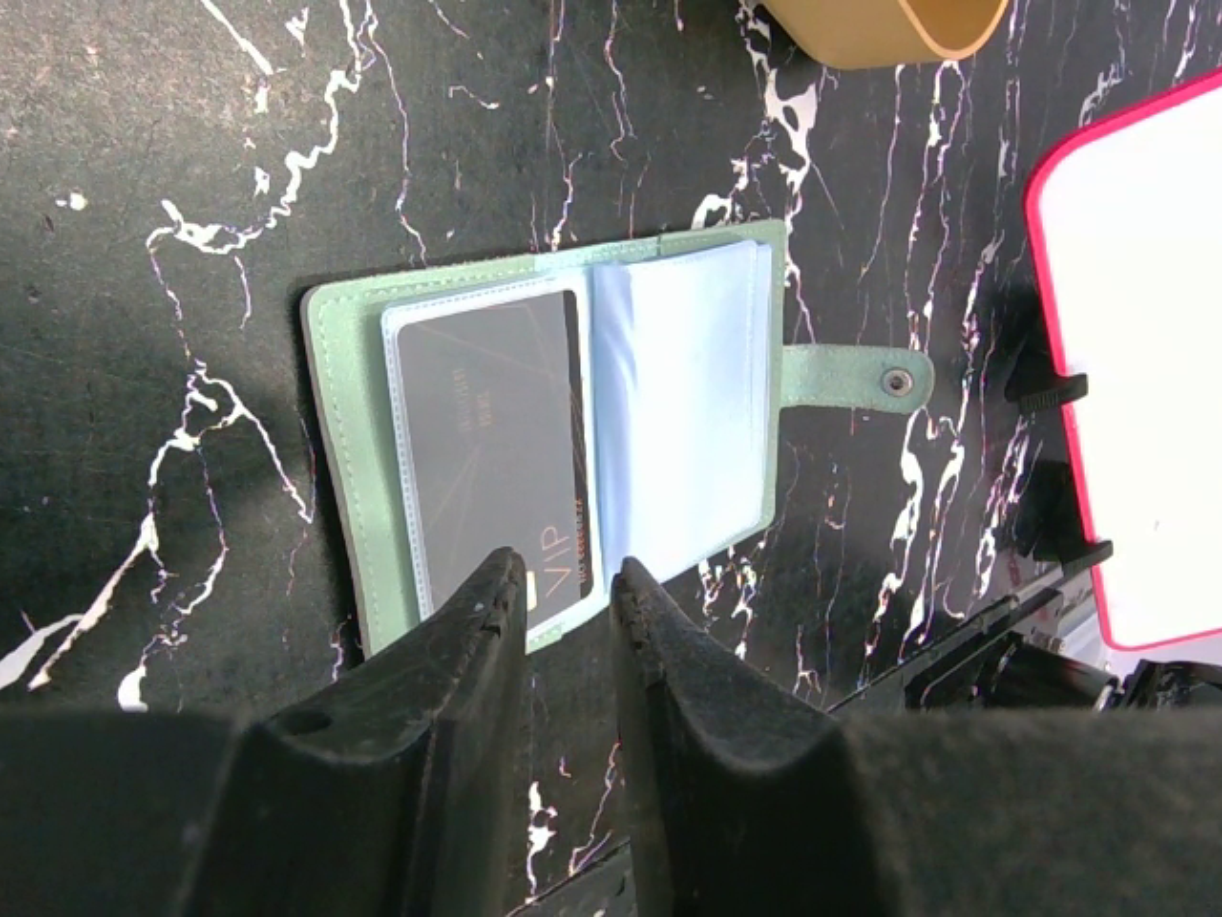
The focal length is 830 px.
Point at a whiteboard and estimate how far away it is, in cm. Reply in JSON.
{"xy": [1219, 201], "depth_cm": 33.1}
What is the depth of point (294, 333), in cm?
16.7
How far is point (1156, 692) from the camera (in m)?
0.428
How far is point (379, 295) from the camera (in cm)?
17.1
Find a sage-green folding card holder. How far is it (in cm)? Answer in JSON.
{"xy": [808, 373], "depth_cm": 28.2}
